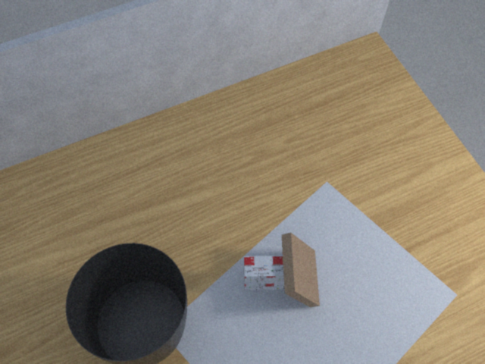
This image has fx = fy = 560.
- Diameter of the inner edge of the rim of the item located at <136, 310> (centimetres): 22 cm
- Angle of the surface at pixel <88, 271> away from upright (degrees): 4°
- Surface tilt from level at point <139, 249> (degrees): 86°
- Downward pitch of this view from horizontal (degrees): 62°
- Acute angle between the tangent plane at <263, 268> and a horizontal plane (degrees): 0°
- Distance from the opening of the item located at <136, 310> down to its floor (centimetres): 17 cm
